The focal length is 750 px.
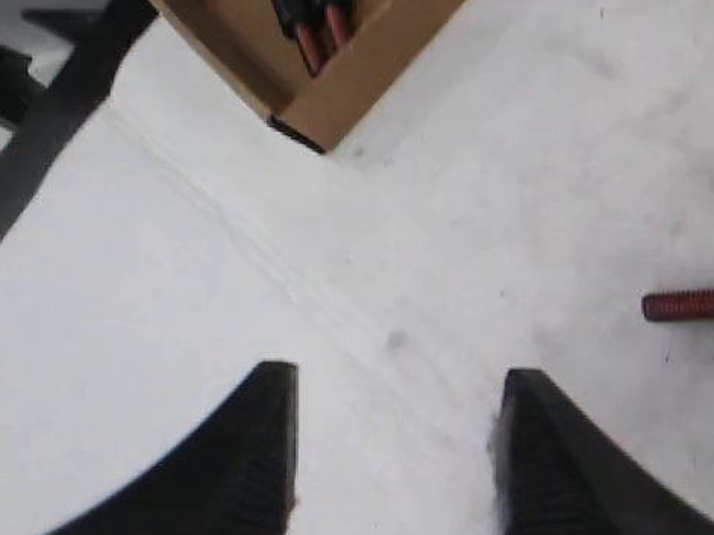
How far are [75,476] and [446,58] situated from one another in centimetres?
24.4

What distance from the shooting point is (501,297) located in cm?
25.5

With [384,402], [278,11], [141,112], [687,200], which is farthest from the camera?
[141,112]

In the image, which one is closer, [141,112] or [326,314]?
[326,314]

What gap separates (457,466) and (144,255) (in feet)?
0.602

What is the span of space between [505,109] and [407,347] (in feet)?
0.308

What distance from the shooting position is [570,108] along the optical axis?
256 millimetres

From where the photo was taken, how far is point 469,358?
0.257m

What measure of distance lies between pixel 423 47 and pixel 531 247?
99mm

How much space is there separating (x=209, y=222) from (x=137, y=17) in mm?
140

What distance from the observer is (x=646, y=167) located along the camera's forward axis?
0.776ft

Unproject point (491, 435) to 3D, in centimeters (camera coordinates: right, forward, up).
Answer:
(4.4, 24.7, -5.4)

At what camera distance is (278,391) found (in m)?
0.104

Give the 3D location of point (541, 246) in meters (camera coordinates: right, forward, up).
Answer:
(0.063, 0.250, 0.007)

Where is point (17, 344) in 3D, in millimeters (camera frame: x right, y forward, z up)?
(-170, 394, -38)

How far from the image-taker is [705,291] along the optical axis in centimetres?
21.5

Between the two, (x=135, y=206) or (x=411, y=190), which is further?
(x=135, y=206)

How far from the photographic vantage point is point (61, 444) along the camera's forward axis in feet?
1.179

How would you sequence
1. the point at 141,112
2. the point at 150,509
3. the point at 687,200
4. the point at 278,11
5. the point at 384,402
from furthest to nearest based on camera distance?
the point at 141,112, the point at 278,11, the point at 384,402, the point at 687,200, the point at 150,509

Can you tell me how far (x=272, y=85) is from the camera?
32.6 centimetres

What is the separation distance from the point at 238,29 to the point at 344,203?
118 mm

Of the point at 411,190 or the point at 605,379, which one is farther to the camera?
the point at 411,190

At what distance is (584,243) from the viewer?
24.3 cm
